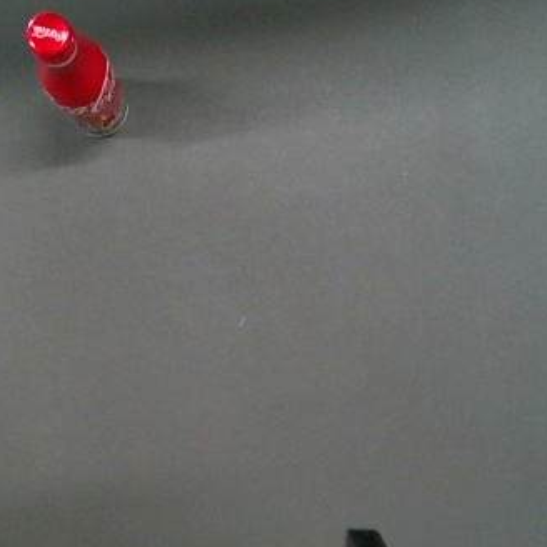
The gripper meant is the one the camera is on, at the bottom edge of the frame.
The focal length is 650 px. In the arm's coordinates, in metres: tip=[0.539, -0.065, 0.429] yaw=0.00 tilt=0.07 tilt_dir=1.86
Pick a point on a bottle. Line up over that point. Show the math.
Bottle: pixel (75, 74)
Spot straight below the gripper: (191, 349)
Offset right in the image ≈ -0.071 m
Offset up in the image ≈ 0.203 m
Image right, in the arm's axes = (cos(yaw), sin(yaw)) = (cos(0.00), sin(0.00)) = (1.000, 0.000)
Image up, in the arm's axes = (-sin(yaw), cos(yaw)) = (0.000, 1.000)
Move = offset right × image right + offset up × image up = -0.071 × (1.000, 0.000) + 0.203 × (0.000, 1.000) = (-0.071, 0.203) m
Target = tip + move = (0.539, -0.065) + (-0.071, 0.203) = (0.468, 0.138) m
Length of the move = √((-0.071)² + 0.203²) = 0.215 m
Already lined up (within 0.02 m)? 0.215 ≥ 0.02, so no
